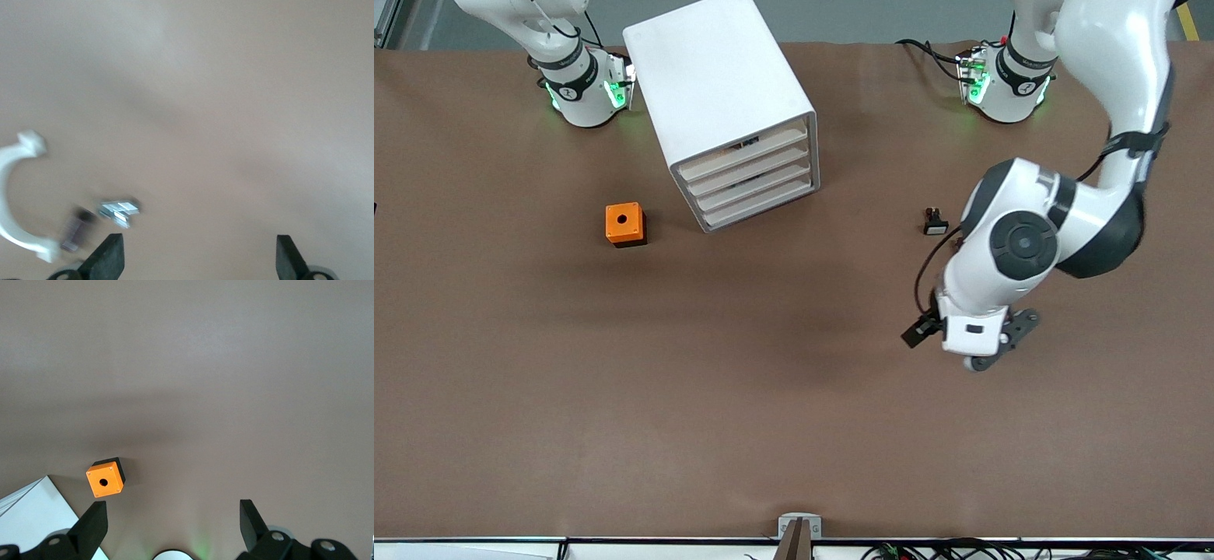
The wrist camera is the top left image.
The white clip at (3,205) is positioned to the gripper's left.
Ignoring sideways offset, the white clip at (3,205) is ahead of the fingertips along the approach axis by 24.9 cm.
